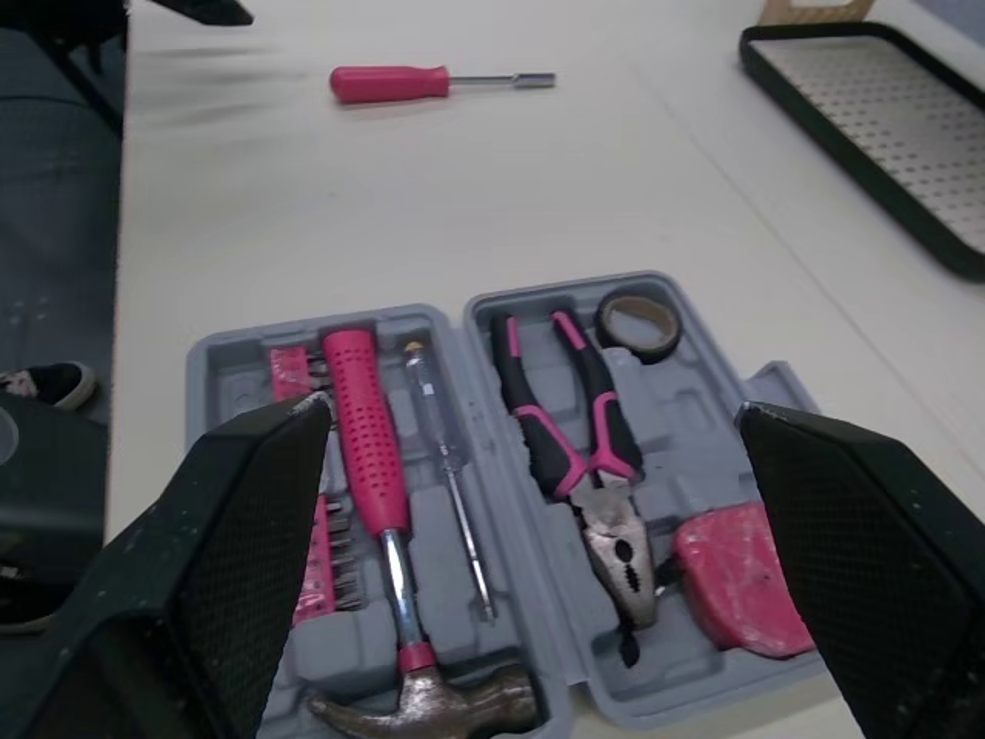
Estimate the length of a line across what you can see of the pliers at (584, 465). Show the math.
Actual span ≈ 4.7 cm
Edges: (538, 483), (636, 446)
Span in the image = √((636 - 538)² + (483 - 446)²) = 105 px
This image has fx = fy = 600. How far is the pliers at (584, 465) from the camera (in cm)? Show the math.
Distance = focal length × actual span / span in the image = 600 × 4.7 / 105 = 26.9 cm
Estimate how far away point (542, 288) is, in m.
0.313
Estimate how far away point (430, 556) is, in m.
0.231
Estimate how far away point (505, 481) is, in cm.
24.8
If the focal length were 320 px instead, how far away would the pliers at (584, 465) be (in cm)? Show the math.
Distance = focal length × actual span / span in the image = 320 × 4.7 / 105 = 14.3 cm
